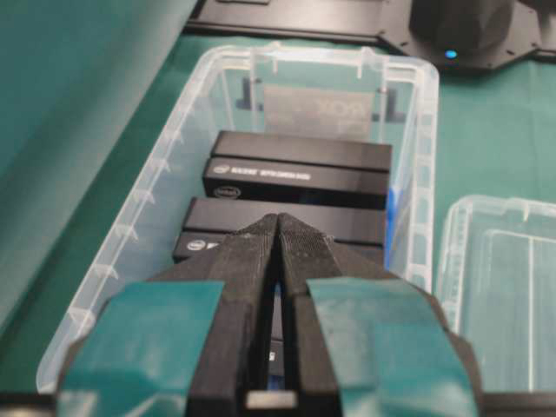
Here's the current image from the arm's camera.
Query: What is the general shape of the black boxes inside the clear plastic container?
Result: Rectangular
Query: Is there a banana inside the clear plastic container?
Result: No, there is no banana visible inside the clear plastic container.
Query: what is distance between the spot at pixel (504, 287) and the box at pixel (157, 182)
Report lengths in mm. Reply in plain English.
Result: Around 303 mm.
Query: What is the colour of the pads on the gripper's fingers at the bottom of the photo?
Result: Teal
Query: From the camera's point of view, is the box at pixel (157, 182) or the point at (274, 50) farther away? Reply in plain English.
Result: Farther: the point at (274, 50)
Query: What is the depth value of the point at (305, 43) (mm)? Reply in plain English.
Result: I'd estimate 727 mm.
